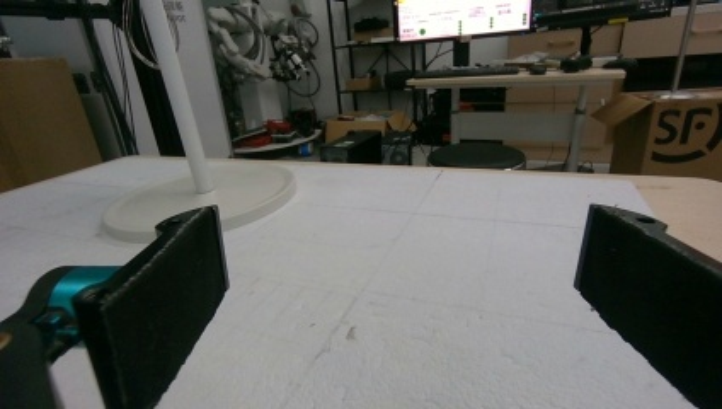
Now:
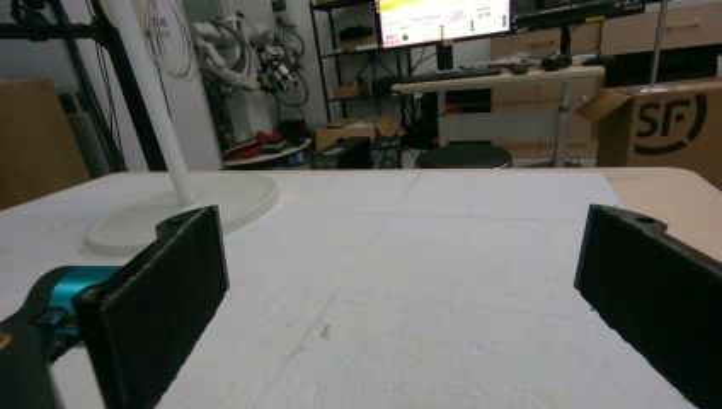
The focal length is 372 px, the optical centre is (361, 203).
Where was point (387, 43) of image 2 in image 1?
[404, 36]
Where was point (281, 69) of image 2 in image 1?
[294, 58]
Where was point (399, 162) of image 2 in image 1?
[409, 158]
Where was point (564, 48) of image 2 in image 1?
[584, 49]
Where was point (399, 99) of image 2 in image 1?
[412, 94]
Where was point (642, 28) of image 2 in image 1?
[665, 32]
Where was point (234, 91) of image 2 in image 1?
[246, 78]
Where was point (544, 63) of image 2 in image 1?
[563, 64]
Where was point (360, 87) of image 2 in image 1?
[372, 80]
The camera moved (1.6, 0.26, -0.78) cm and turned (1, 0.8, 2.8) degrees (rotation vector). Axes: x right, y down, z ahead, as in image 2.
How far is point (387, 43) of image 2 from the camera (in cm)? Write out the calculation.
In image 1: (404, 36)
Lens distortion: small
With the camera's turn undone = (404, 36) rotated by (-1, -0.8, -2.8) degrees = (390, 42)
Shift in x = 390 - 387 = 3 px, too small to triangulate
Depth ≈ 181.5 cm
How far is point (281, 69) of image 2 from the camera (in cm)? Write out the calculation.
In image 1: (294, 58)
Lens distortion: small
With the camera's turn undone = (294, 58) rotated by (-1, -0.8, -2.8) degrees = (282, 69)
Shift in x = 282 - 281 = 1 px, too small to triangulate
Depth ≈ 297.1 cm
